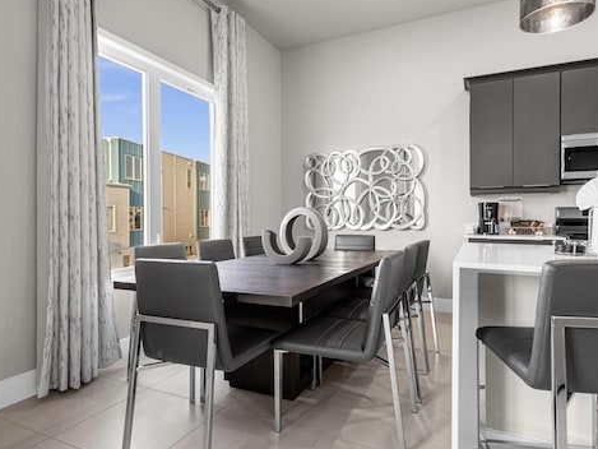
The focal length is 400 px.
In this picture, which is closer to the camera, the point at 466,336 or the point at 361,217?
the point at 466,336

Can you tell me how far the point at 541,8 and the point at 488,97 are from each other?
2533mm

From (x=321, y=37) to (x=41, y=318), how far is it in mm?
4511

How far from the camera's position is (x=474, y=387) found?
1.69 metres

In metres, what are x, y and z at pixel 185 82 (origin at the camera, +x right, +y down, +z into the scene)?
(-1.11, -1.37, 3.88)

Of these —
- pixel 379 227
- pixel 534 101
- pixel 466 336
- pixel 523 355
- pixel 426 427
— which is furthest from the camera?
pixel 379 227

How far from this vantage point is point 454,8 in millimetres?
4591

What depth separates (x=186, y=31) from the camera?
3802 mm

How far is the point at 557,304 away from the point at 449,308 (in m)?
3.75

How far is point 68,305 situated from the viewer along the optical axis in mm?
2388

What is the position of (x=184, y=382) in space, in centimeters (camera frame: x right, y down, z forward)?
(-75, 103, 253)

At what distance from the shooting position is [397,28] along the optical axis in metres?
4.94

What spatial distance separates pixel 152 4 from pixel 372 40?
107 inches

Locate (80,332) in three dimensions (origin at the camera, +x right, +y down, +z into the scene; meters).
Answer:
(-1.39, 0.68, 2.43)

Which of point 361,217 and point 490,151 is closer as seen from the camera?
point 490,151

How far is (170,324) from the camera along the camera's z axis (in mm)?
1569

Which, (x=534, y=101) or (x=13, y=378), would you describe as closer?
(x=13, y=378)

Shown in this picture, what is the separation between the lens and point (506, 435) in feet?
5.54

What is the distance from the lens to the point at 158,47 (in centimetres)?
345

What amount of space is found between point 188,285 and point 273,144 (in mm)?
4076

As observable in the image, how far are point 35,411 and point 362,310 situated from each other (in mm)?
1930

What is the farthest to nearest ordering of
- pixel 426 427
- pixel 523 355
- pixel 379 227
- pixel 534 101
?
pixel 379 227 > pixel 534 101 > pixel 426 427 > pixel 523 355

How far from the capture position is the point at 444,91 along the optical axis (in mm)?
4676
